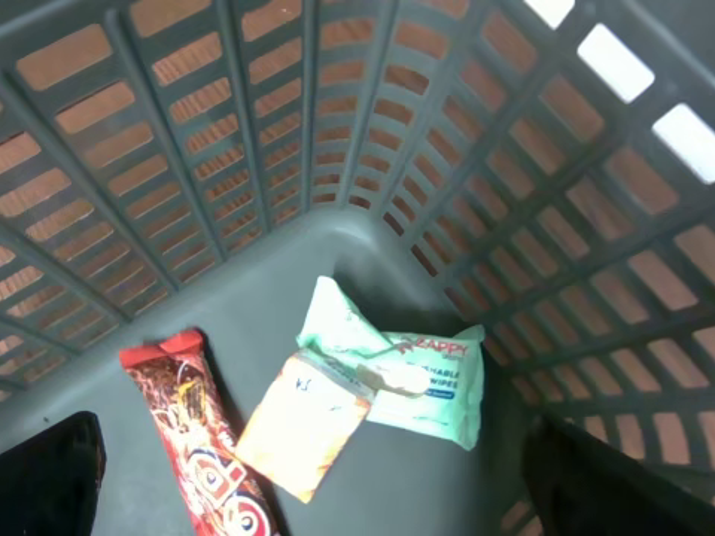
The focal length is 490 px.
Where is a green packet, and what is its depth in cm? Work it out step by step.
Position in the image: (440, 414)
Edge pixels: (300, 334), (481, 391)
Size in pixels = √((481 - 300)² + (391 - 334)²) = 190 px
Actual size ≈ 11.7 cm
Distance from the camera = focal length × actual size / size in pixels = 490 × 11.7 / 190 = 30.2 cm
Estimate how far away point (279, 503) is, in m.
0.299
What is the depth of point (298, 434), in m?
0.273
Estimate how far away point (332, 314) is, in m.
0.300
